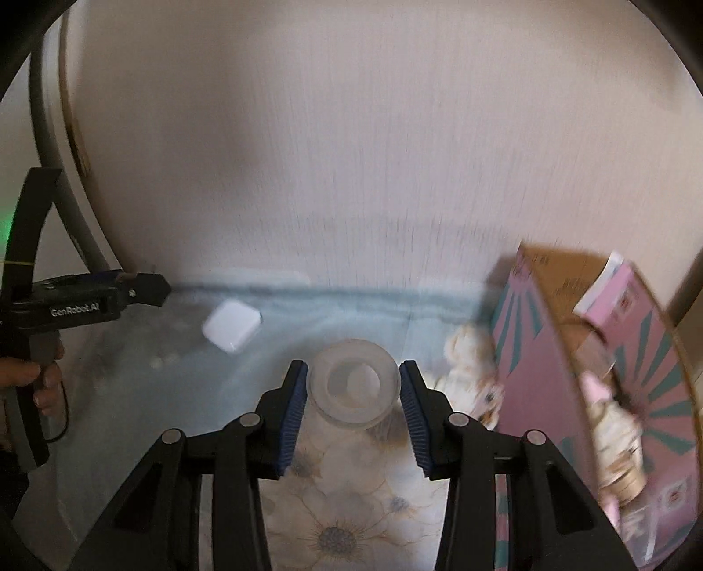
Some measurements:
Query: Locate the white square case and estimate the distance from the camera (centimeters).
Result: (232,325), 26.5 centimeters
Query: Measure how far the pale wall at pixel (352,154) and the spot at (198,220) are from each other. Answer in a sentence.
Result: In the real scene, the pale wall at pixel (352,154) and the spot at (198,220) are separated by 16.5 centimeters, point to point.
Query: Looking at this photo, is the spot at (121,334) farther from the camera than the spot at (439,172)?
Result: yes
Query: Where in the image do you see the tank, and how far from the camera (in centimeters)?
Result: This photo doesn't show any tank.
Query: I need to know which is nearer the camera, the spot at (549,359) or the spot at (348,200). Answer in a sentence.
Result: Looking at the spot at (549,359) and the spot at (348,200), what sits nearer the lens is the spot at (549,359).
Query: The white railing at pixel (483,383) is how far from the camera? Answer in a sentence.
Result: The camera can't see the white railing from here.
